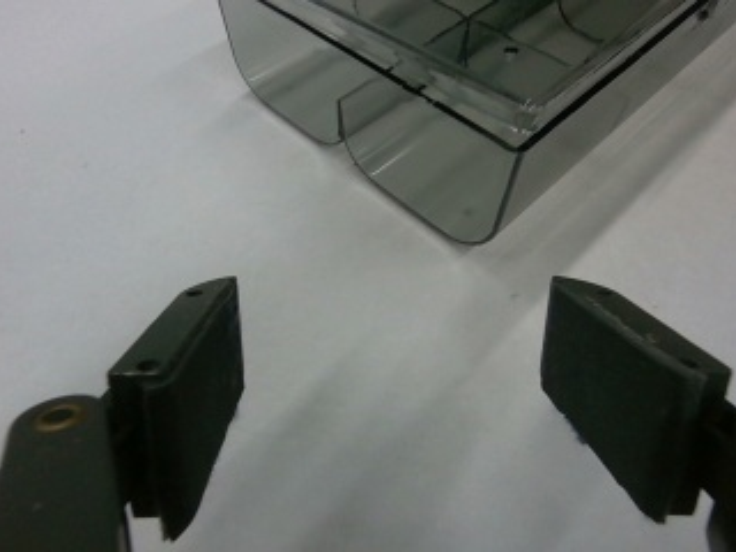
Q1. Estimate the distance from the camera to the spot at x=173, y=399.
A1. roughly 6.6 centimeters

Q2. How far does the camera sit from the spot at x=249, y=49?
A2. roughly 17.2 centimeters

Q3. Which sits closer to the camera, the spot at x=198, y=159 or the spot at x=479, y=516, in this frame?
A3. the spot at x=479, y=516

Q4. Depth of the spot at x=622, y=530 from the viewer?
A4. roughly 10.9 centimeters

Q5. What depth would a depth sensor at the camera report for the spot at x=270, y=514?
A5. roughly 11.2 centimeters

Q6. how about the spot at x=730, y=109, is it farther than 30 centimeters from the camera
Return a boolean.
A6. false

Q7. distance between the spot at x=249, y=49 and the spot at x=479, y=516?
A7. roughly 16.0 centimeters

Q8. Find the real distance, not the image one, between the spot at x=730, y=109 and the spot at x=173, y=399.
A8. roughly 21.6 centimeters

